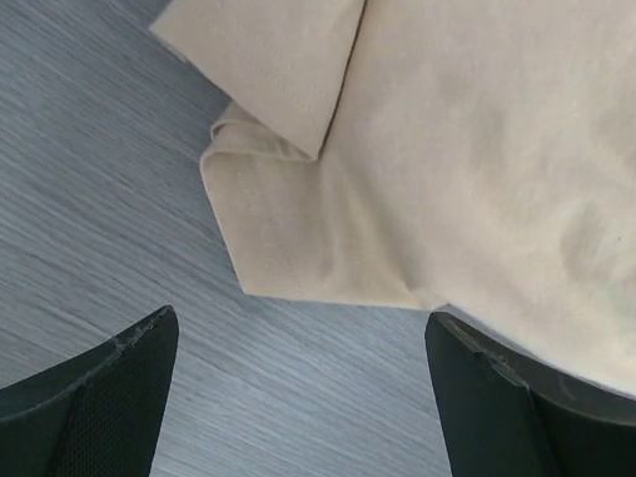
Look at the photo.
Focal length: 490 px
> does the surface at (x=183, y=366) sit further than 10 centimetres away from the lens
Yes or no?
yes
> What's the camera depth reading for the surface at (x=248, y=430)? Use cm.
22.4
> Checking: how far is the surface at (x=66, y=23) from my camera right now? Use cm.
17.8
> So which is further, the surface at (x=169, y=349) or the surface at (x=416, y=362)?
surface at (x=416, y=362)
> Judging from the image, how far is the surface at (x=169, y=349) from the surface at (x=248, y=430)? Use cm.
10.1
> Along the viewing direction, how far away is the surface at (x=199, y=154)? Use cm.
19.6
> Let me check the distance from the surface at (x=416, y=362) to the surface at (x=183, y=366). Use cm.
10.8
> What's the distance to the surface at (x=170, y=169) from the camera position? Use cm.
19.5
